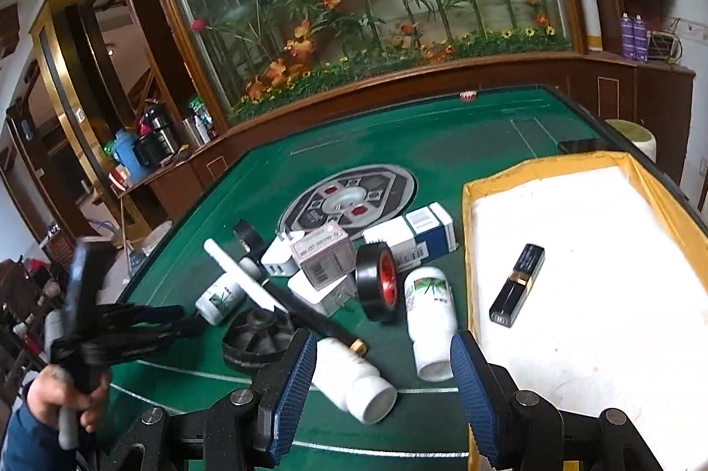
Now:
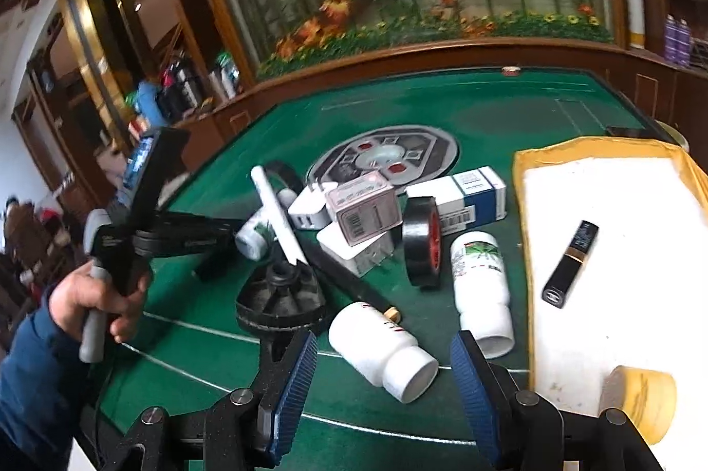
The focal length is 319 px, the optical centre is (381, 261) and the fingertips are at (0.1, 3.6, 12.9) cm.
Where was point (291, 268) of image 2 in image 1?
[268, 313]
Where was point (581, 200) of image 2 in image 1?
[529, 222]
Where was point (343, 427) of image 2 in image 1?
[321, 449]
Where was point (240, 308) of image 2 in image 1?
[226, 348]
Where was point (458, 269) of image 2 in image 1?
[409, 304]
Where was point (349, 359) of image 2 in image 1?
[321, 390]
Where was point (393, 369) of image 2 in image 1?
[352, 398]
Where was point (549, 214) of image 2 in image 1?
[497, 241]
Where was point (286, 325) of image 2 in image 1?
[266, 361]
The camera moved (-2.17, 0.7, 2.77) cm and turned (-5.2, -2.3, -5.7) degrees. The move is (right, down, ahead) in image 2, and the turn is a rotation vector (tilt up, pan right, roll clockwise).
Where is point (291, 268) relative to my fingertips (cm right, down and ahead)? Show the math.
Match in image 1: (268, 313)
Lens distortion: too large to triangulate
Estimated depth ≈ 22.5 cm
Right of the camera ≈ -6.5 cm
Down from the camera ≈ 0.5 cm
From the fingertips = (right, down, depth) - fingertips = (-6.5, 0.5, 22.5) - (0.1, 3.6, 12.9) = (-6.6, -3.1, 9.6) cm
Would the fingertips close on that exact spot? no
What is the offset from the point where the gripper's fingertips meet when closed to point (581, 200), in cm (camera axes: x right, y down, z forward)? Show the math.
Match in image 1: (529, 222)
Lens distortion: too large to triangulate
Estimated depth ≈ 22.5 cm
Right of the camera ≈ 16.8 cm
Down from the camera ≈ -5.2 cm
From the fingertips = (right, down, depth) - fingertips = (16.8, -5.2, 22.5) - (0.1, 3.6, 12.9) = (16.7, -8.8, 9.6) cm
Would the fingertips close on that exact spot? no
